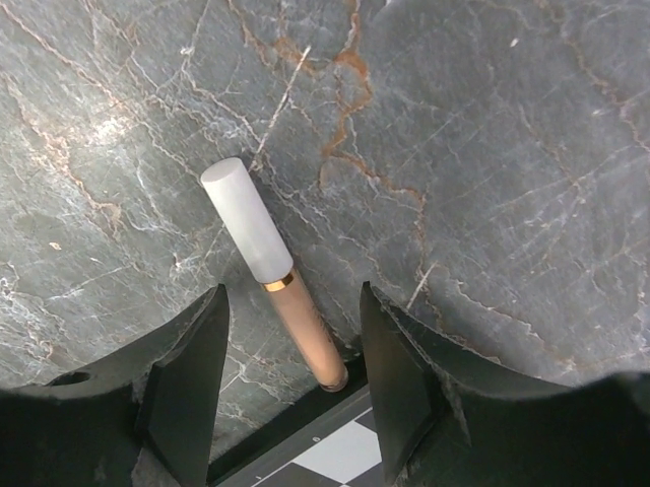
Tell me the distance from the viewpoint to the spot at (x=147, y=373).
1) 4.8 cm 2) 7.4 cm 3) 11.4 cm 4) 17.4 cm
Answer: 2
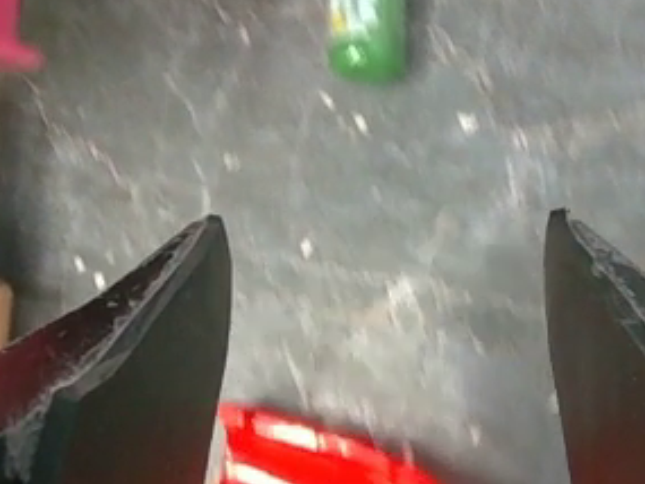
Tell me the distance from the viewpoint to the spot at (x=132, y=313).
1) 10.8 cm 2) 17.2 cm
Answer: 1
